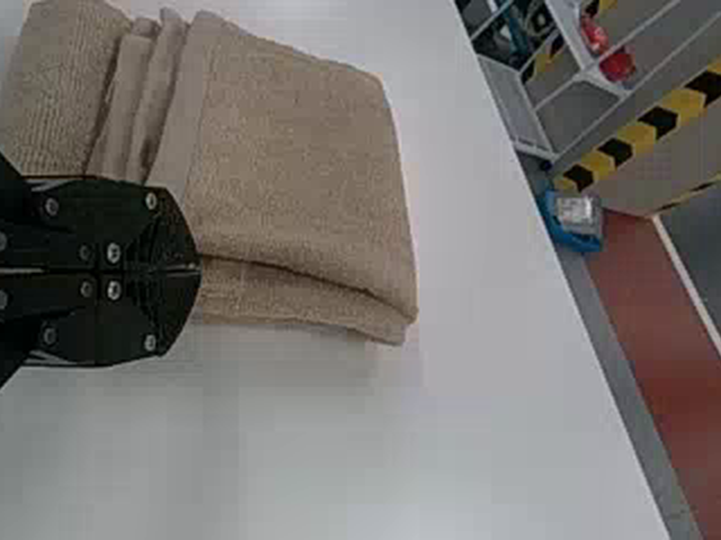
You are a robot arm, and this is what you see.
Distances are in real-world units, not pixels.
Q: Length of the straight line joining the spot at pixel (x=273, y=115) and the spot at pixel (x=402, y=21)? Spell it out.
A: two hundred ninety-six millimetres
Q: Length of the straight line joining the spot at pixel (x=618, y=388) and the spot at pixel (x=224, y=311)? Spell it out.
A: one thousand nine hundred forty-two millimetres
Q: Length of the straight line joining the spot at pixel (x=438, y=410) and the spot at pixel (x=620, y=37)? Spell it out.
A: two thousand three hundred one millimetres
Q: camera to the spot at pixel (x=620, y=37) distance pls
Spell it out.
A: two thousand forty-one millimetres
Q: distance camera the spot at pixel (x=273, y=115)
Spell it out.
A: two hundred seventy-eight millimetres
Q: distance camera the spot at pixel (x=618, y=388)
Spell it out.
A: one thousand eight hundred twenty-three millimetres
